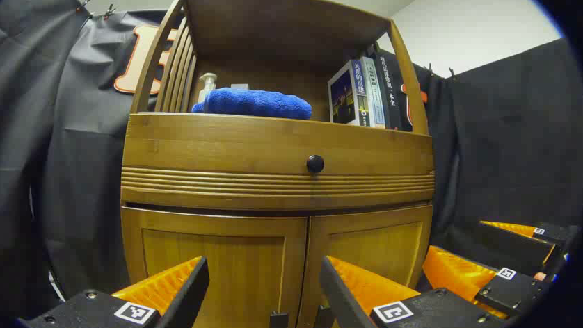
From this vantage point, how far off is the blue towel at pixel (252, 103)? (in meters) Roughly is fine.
approximately 0.32 m
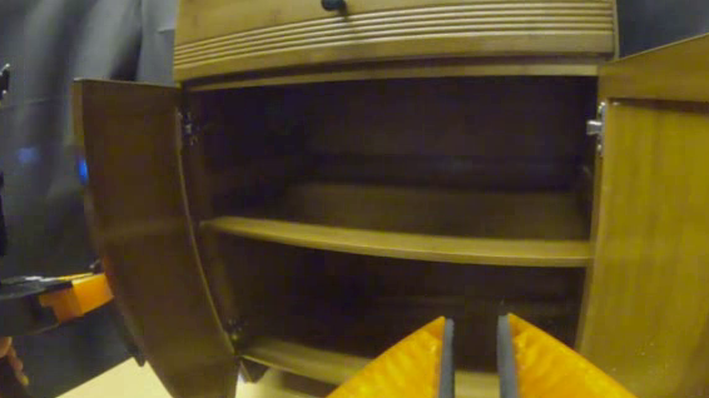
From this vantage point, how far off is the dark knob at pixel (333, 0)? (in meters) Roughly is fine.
approximately 0.36 m
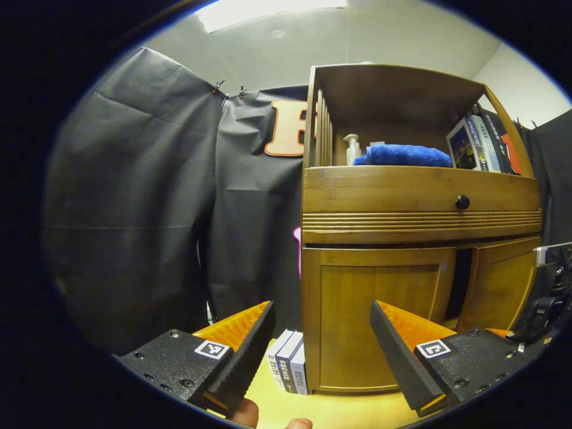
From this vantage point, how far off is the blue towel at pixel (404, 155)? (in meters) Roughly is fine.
approximately 0.28 m
